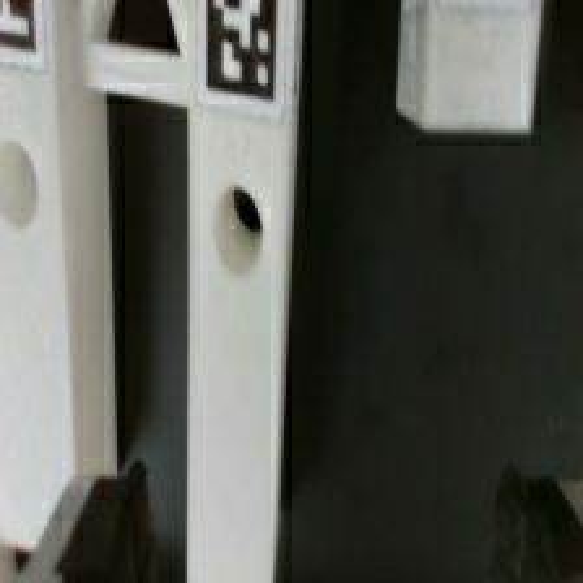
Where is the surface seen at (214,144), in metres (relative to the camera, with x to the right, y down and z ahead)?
(-0.024, -0.024, 0.122)

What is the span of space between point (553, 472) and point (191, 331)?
14.4 cm

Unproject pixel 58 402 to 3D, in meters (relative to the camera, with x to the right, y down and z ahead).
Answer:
(-0.081, 0.022, 0.140)

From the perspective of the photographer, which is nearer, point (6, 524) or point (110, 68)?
point (110, 68)

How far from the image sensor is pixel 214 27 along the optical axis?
11.6cm

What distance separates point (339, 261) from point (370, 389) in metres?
0.03

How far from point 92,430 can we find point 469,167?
0.15 metres

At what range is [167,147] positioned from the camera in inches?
6.01

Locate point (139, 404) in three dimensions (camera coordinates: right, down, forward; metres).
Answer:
(-0.065, 0.028, 0.171)

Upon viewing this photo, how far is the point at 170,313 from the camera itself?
0.16 m

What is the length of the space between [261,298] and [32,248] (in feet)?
0.24

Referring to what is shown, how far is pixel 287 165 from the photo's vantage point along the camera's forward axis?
0.399 ft

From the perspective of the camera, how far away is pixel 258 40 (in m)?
0.12

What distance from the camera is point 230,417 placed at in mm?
137

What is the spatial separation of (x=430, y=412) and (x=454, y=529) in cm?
3.2

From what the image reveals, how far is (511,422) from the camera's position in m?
0.16

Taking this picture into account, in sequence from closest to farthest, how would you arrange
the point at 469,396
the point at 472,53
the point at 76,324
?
the point at 472,53 → the point at 76,324 → the point at 469,396

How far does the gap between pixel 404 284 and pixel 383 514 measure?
57 mm

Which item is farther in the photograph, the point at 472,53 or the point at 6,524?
the point at 6,524

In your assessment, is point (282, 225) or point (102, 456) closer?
point (282, 225)

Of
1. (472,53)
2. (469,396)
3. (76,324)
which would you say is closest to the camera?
(472,53)

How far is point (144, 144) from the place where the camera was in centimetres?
15.3

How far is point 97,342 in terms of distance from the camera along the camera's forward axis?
152mm
